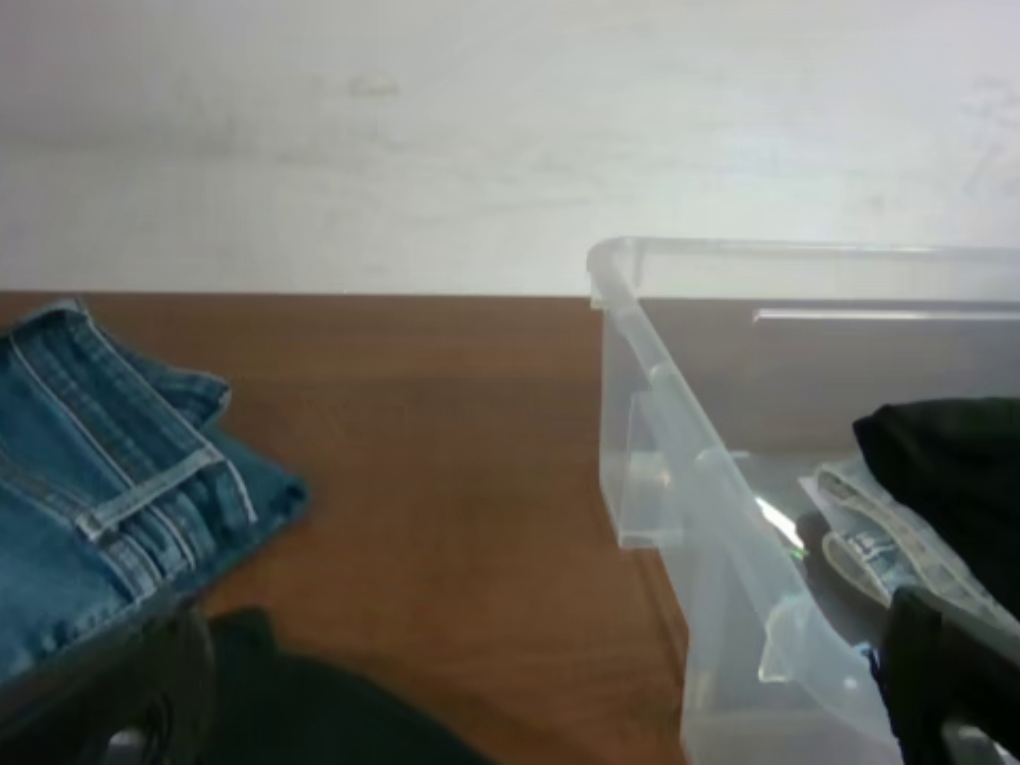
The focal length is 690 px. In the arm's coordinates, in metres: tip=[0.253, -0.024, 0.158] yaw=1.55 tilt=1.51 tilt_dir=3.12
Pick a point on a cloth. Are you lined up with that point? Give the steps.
Cloth: pixel (71, 500)
Going straight down, the gripper lands: below the picture
Offset right in the picture ≈ -0.197 m
Offset up in the picture ≈ 0.164 m
Picture right, in the arm's axes = (cos(yaw), sin(yaw)) = (cos(1.55), sin(1.55)) = (0.021, 1.000)
Picture up, in the arm's axes = (-sin(yaw), cos(yaw)) = (-1.000, 0.021)
Move = offset right * picture right + offset up * picture up = -0.197 * (0.021, 1.000) + 0.164 * (-1.000, 0.021) = (-0.168, -0.194) m
New position = tip + move = (0.253, -0.024) + (-0.168, -0.194) = (0.085, -0.218) m
Length of the move = sqrt((-0.168)^2 + (-0.194)^2) = 0.257 m
Lined up (within 0.02 m)? 0.257 >= 0.02, so no
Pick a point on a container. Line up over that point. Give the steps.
Container: pixel (770, 338)
Going straight down, the gripper lands: below the picture
Offset right in the picture ≈ 0.130 m
Offset up in the picture ≈ 0.291 m
Picture right, in the arm's axes = (cos(yaw), sin(yaw)) = (cos(1.55), sin(1.55)) = (0.021, 1.000)
Picture up, in the arm's axes = (-sin(yaw), cos(yaw)) = (-1.000, 0.021)
Move = offset right * picture right + offset up * picture up = 0.130 * (0.021, 1.000) + 0.291 * (-1.000, 0.021) = (-0.288, 0.136) m
New position = tip + move = (0.253, -0.024) + (-0.288, 0.136) = (-0.035, 0.112) m
Length of the move = sqrt((-0.288)^2 + 0.136^2) = 0.318 m
Lined up before the move (within 0.02 m)? 0.318 >= 0.02, so no
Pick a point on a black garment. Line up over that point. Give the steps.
Black garment: pixel (1010, 468)
Going straight down, the gripper lands: below the picture
Offset right in the picture ≈ 0.208 m
Offset up in the picture ≈ 0.179 m
Picture right, in the arm's axes = (cos(yaw), sin(yaw)) = (cos(1.55), sin(1.55)) = (0.021, 1.000)
Picture up, in the arm's axes = (-sin(yaw), cos(yaw)) = (-1.000, 0.021)
Move = offset right * picture right + offset up * picture up = 0.208 * (0.021, 1.000) + 0.179 * (-1.000, 0.021) = (-0.175, 0.212) m
New position = tip + move = (0.253, -0.024) + (-0.175, 0.212) = (0.078, 0.188) m
Length of the move = sqrt((-0.175)^2 + 0.212^2) = 0.275 m
Lined up before the move (within 0.02 m)? 0.275 >= 0.02, so no
